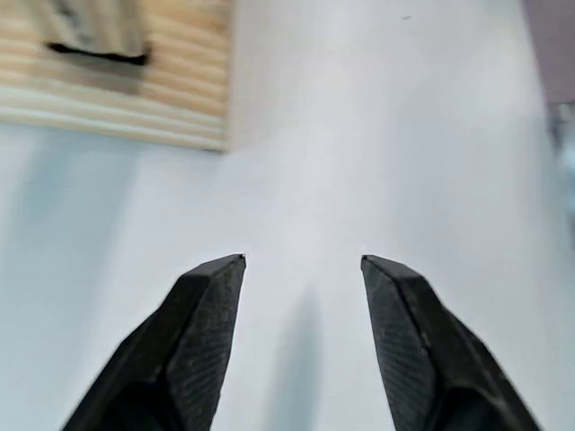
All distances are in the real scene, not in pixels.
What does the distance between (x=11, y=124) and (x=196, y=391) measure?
0.161 metres

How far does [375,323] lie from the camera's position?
0.279 feet

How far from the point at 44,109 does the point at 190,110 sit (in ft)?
0.215

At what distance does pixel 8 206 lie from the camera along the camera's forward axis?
11.7cm

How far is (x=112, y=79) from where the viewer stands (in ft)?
0.433

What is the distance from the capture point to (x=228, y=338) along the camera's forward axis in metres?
0.083

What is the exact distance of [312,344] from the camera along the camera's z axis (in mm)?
129

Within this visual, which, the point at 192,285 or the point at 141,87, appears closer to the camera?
the point at 192,285

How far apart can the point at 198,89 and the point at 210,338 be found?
13.3 centimetres

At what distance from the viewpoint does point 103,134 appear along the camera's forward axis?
0.138 meters

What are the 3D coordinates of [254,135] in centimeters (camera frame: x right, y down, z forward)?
(-2.4, -5.9, 15.7)

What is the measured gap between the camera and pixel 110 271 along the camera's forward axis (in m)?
0.122

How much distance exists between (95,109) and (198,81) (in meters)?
0.052

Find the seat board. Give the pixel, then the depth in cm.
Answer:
(117, 85), 13.3 cm

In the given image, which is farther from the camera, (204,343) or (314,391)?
(314,391)

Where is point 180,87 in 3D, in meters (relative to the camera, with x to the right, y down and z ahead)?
(-0.061, -0.078, 0.142)

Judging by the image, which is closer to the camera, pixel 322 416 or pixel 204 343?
pixel 204 343

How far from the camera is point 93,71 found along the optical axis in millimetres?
130
